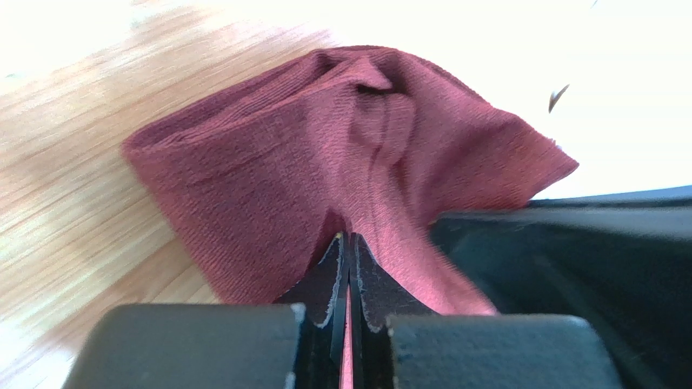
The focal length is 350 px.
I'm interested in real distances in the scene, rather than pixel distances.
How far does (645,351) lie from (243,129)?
11.3 centimetres

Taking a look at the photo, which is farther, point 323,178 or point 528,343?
point 323,178

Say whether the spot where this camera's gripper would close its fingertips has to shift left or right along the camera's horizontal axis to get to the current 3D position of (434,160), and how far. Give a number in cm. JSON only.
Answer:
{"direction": "right", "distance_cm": 3.2}

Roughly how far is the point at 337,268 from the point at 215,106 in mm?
56

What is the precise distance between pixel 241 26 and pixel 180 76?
2.2 centimetres

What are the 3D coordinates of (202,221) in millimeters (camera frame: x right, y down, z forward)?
(-40, 6, 95)

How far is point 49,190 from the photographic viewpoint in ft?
0.24

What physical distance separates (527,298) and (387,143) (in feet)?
0.22

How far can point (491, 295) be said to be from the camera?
0.12 m

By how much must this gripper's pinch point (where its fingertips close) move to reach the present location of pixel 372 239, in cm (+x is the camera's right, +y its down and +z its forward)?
(0.9, -0.3, -1.5)

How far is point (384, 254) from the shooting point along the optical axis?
0.458ft

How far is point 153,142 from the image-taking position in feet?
0.28

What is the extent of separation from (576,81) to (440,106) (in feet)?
1.44

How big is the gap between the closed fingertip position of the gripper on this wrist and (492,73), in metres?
0.17

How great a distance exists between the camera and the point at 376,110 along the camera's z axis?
0.12 metres

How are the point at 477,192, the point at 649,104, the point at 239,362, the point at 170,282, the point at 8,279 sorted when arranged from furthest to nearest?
1. the point at 649,104
2. the point at 477,192
3. the point at 170,282
4. the point at 8,279
5. the point at 239,362

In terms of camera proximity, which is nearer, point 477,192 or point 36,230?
point 36,230

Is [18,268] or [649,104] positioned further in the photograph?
[649,104]

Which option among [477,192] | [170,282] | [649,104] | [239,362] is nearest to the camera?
[239,362]

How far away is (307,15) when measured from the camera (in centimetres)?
11.0

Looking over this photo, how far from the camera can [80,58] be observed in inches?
2.77

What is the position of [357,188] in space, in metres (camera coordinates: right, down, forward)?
(0.002, -0.003, 0.123)

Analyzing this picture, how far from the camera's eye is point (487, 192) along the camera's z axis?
121mm

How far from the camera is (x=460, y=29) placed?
0.19 metres

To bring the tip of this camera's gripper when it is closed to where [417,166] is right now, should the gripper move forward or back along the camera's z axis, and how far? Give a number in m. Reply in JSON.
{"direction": "back", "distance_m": 0.018}

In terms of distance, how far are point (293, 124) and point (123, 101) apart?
4.0 cm

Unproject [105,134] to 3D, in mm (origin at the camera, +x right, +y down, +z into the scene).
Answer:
(-55, -14, 78)
